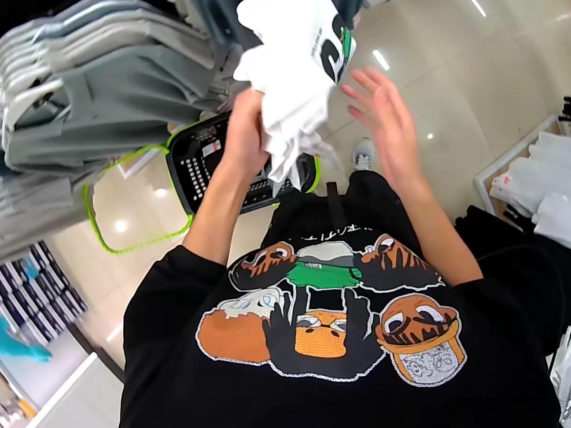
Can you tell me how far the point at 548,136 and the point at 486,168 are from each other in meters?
0.477

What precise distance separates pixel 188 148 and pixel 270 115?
0.851m

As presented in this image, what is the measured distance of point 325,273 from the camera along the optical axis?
0.348 metres

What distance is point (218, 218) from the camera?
371 mm

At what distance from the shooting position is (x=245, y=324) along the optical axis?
279mm

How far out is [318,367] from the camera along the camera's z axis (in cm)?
22.3

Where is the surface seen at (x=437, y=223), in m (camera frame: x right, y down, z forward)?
(0.203, 0.013, 0.352)

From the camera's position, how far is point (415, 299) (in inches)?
11.39

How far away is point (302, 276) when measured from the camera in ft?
1.123

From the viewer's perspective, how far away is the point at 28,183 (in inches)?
22.14

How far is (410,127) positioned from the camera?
33.0 cm

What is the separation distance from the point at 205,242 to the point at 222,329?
0.450 ft

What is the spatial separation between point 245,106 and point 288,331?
0.752 ft

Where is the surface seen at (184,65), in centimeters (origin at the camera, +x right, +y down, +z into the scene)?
(-20.9, -30.8, 52.6)

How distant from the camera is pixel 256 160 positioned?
1.160 ft

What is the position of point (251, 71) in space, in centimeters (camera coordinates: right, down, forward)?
(-3.5, -14.8, 27.6)
